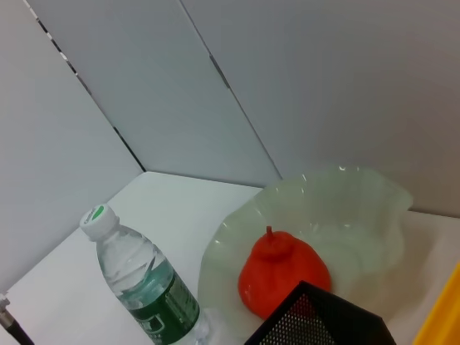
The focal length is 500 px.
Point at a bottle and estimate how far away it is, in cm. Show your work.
Position in the image: (138, 272)
Endpoints: (118, 299), (169, 261)
Apparent size = √((169 - 118)² + (299 - 261)²) = 64 px
Real size ≈ 5.9 cm
Depth = focal length × real size / apparent size = 500 × 5.9 / 64 = 46.1 cm
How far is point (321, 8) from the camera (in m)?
0.439
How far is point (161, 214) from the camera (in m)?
0.802
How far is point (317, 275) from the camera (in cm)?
46.4
